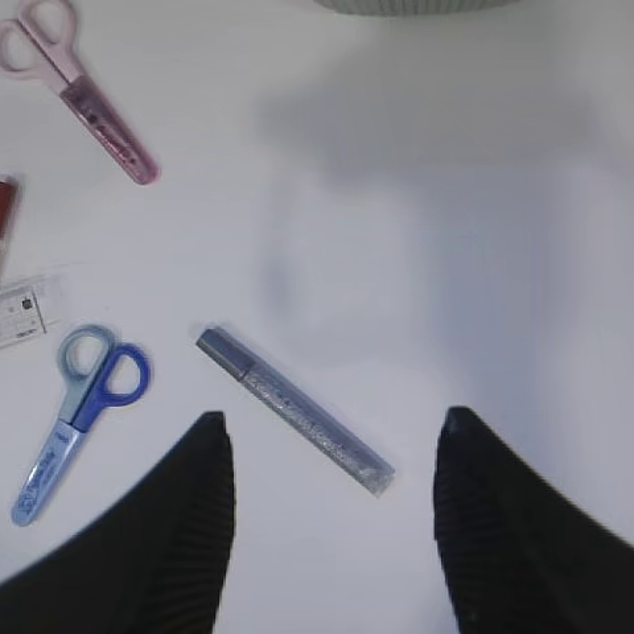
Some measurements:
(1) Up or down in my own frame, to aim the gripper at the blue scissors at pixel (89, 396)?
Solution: down
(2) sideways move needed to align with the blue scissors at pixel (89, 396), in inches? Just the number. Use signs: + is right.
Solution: -5.2
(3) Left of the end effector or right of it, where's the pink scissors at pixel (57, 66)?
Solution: left
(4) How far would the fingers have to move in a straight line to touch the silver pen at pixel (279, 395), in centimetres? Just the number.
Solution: 23.3
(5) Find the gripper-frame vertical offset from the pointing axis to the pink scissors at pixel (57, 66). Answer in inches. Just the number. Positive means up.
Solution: 1.5
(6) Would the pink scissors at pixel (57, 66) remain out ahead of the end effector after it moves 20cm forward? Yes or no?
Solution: Yes.
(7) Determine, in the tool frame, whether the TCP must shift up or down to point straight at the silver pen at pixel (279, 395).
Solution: down
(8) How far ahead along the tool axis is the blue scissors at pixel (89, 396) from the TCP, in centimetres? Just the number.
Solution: 21.4
